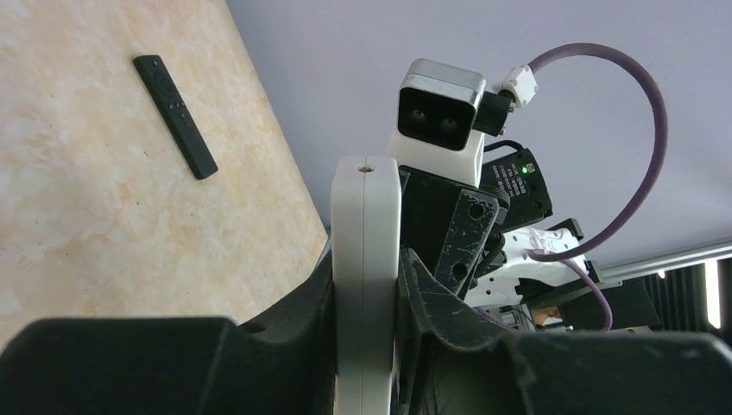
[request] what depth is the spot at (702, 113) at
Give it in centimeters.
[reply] Somewhere near 71.0 centimeters.
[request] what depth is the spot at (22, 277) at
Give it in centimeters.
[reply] Somewhere near 25.5 centimeters.
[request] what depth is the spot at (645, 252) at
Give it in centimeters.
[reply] Somewhere near 83.3 centimeters.
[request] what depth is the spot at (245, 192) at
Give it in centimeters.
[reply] Somewhere near 55.9 centimeters.
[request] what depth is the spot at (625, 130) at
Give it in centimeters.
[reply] Somewhere near 73.7 centimeters.
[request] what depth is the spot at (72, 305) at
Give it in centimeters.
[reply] Somewhere near 28.0 centimeters.
